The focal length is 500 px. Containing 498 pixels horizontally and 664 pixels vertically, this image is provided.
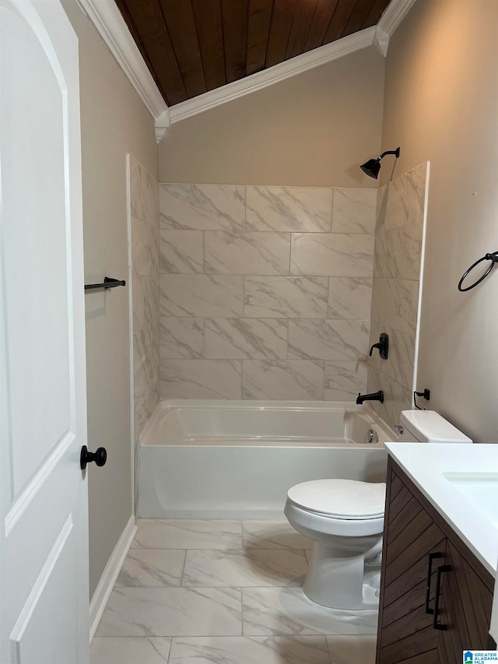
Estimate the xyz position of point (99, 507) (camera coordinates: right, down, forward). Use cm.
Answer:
(-63, 74, 209)

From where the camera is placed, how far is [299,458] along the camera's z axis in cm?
285

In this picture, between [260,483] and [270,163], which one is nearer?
[260,483]

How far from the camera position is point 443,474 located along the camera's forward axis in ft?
4.53

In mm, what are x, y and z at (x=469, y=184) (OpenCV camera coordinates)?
(879, -586, 1980)

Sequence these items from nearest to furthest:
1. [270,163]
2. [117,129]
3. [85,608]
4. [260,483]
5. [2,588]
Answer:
[2,588], [85,608], [117,129], [260,483], [270,163]

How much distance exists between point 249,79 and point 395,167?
1143mm

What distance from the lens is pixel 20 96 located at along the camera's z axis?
875 millimetres

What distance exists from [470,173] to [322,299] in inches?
64.7

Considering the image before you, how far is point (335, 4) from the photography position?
258 centimetres

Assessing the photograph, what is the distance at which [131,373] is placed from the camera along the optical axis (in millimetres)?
2645

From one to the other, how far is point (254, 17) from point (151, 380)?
2.12 metres

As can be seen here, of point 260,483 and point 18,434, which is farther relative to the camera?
point 260,483

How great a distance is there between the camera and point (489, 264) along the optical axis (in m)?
1.81

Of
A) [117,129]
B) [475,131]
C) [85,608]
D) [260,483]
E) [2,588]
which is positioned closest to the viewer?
[2,588]

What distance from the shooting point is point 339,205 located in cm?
344

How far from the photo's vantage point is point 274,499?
2.89 meters

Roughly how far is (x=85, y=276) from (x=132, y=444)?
3.88 feet

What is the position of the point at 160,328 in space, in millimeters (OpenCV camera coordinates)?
(-630, -28, 3543)

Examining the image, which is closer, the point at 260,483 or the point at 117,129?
the point at 117,129

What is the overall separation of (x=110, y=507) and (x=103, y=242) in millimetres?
1198

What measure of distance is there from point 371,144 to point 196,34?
58.6 inches

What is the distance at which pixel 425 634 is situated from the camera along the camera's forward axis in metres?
1.26
